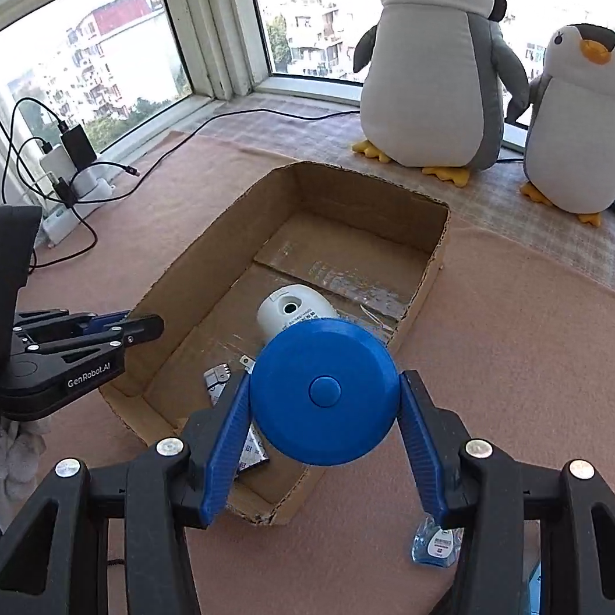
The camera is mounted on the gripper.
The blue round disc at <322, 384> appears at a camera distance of 10.9 cm.
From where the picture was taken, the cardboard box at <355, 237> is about 33.5 cm away.
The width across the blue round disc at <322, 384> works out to 4.8 cm.
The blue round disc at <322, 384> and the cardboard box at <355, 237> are 24.1 cm apart.
